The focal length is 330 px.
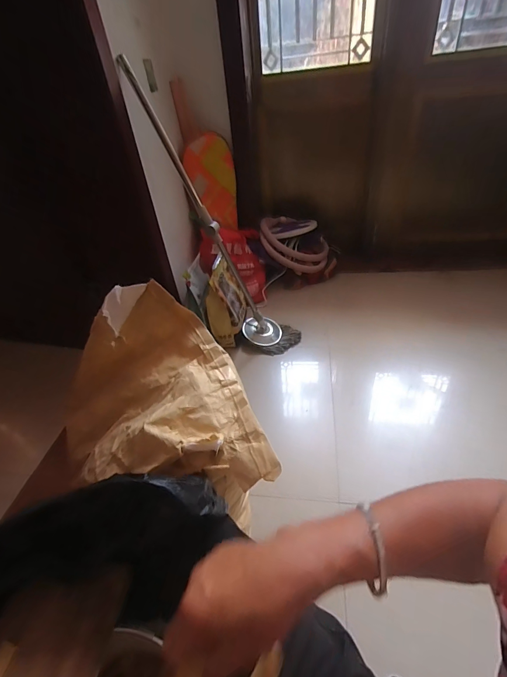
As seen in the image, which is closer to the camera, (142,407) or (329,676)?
(329,676)

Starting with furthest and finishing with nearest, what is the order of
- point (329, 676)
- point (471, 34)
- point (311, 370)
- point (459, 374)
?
point (311, 370) > point (459, 374) > point (471, 34) > point (329, 676)

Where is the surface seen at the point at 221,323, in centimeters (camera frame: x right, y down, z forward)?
(-12.3, -6.0, 128.8)

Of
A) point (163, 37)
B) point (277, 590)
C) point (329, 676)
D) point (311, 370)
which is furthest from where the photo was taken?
point (311, 370)

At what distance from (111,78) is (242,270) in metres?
0.853

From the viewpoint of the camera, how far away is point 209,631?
23.3 cm

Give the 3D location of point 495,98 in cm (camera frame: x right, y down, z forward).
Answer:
(101.5, -100.8, 139.9)

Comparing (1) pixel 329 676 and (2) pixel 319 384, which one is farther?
(2) pixel 319 384

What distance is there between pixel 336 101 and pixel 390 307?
1194 millimetres

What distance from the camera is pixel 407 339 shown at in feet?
7.446

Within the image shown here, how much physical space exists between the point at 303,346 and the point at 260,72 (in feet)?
5.492

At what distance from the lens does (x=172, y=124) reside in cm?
129.6

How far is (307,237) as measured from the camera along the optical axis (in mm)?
1676

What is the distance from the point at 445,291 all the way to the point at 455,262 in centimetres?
19.2

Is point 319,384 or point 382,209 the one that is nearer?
point 382,209

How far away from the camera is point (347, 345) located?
2382 mm

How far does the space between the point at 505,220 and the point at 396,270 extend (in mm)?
547

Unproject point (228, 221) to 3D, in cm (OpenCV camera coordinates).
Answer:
(-11.5, -54.3, 154.5)

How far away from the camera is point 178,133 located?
4.357 ft

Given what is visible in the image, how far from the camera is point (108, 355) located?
0.638 metres

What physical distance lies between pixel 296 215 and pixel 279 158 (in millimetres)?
296

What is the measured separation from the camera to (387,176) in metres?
1.594

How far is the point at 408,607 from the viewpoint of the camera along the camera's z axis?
63.9 centimetres
